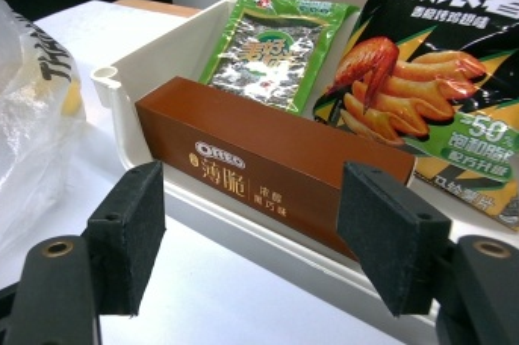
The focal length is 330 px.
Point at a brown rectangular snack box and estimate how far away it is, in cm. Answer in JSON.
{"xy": [268, 170], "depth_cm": 19.3}
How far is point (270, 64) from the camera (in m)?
0.29
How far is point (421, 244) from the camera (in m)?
0.07
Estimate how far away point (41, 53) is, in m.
0.23
